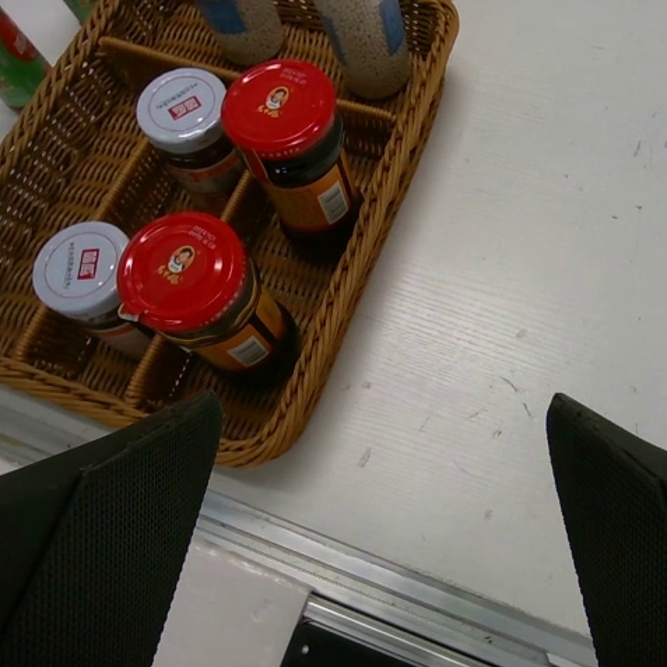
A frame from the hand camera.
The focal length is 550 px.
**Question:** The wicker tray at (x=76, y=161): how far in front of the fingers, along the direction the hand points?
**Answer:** 324 mm.

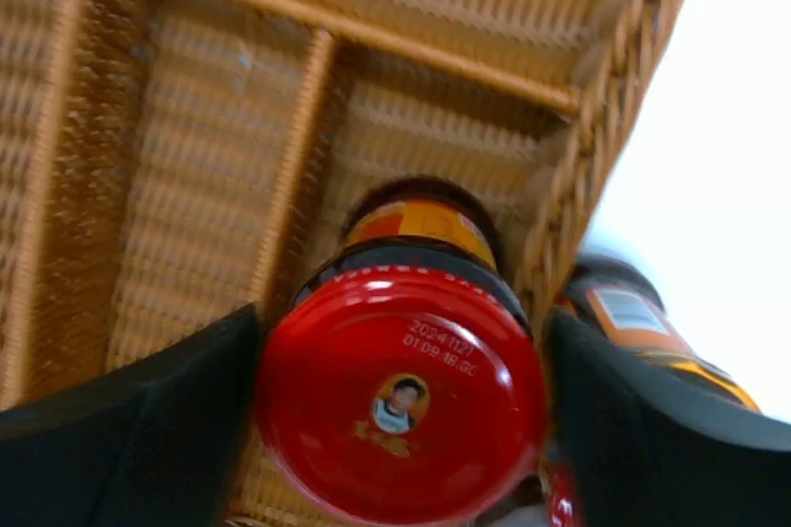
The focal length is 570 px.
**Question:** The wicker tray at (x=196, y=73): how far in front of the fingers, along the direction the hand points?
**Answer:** 131 mm.

